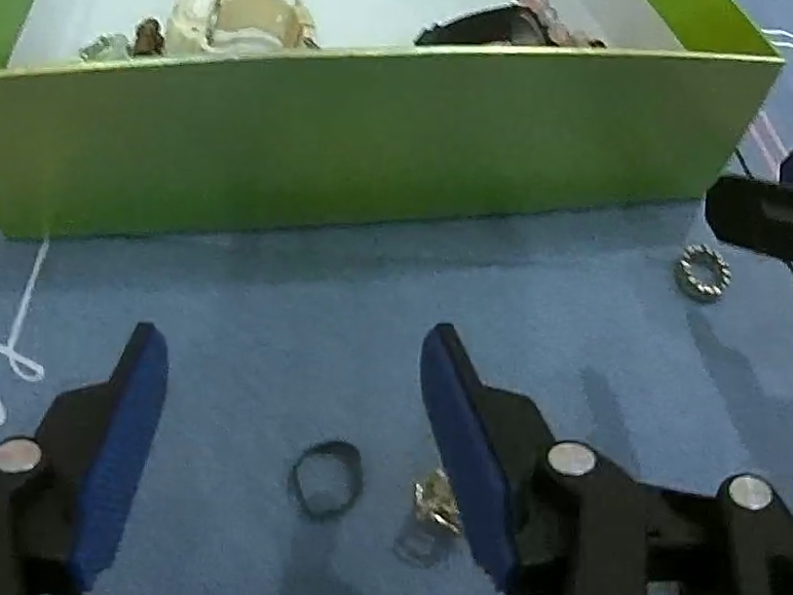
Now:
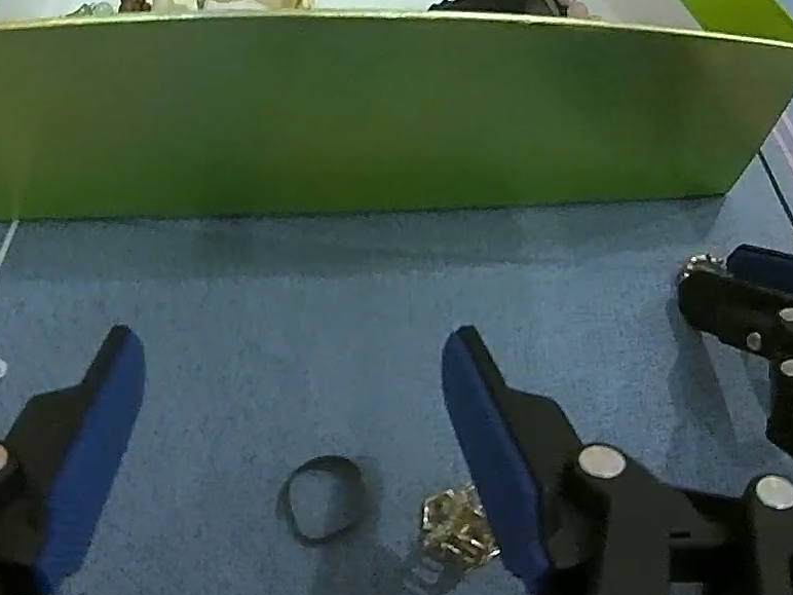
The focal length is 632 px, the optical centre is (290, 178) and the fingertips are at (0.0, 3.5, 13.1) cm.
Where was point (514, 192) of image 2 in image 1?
[500, 202]
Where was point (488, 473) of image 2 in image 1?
[460, 470]
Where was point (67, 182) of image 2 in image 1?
[94, 203]
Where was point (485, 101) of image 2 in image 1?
[469, 123]
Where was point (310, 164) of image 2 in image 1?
[313, 182]
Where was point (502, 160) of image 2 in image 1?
[490, 174]
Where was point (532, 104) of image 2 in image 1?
[513, 124]
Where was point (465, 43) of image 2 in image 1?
[453, 73]
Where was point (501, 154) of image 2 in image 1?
[487, 168]
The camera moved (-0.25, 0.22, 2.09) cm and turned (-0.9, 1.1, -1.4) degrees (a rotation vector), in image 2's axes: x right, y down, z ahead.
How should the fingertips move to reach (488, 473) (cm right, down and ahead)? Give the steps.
Same point in image 1: (460, 470)
Lens distortion: too large to triangulate
Depth by eye ≈ 8.7 cm
Right of the camera ≈ 3.1 cm
Down from the camera ≈ 4.6 cm
From the fingertips = (right, down, depth) - fingertips = (3.1, 4.6, 8.7) - (0.0, 3.5, 13.1) = (3.1, 1.1, -4.4) cm
Between the fingers? maybe
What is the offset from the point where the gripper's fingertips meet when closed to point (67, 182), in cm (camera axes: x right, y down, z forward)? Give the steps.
Same point in image 1: (94, 203)
Lens distortion: too large to triangulate
Depth by eye ≈ 17.1 cm
Right of the camera ≈ -6.3 cm
Down from the camera ≈ 0.1 cm
From the fingertips = (right, down, depth) - fingertips = (-6.3, 0.1, 17.1) - (0.0, 3.5, 13.1) = (-6.3, -3.4, 4.0) cm
Between the fingers? no
